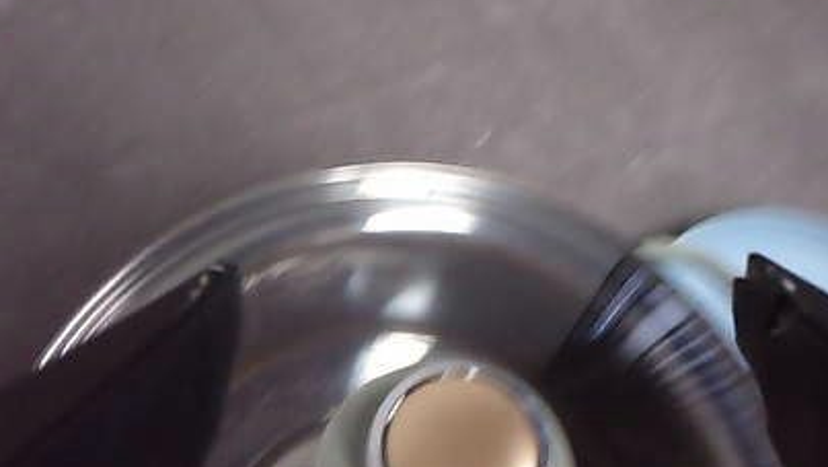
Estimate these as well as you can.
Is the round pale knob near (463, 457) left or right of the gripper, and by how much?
left 0.6 centimetres
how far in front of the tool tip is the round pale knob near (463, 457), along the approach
6.9 centimetres
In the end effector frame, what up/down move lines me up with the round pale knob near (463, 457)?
down 9.0 centimetres
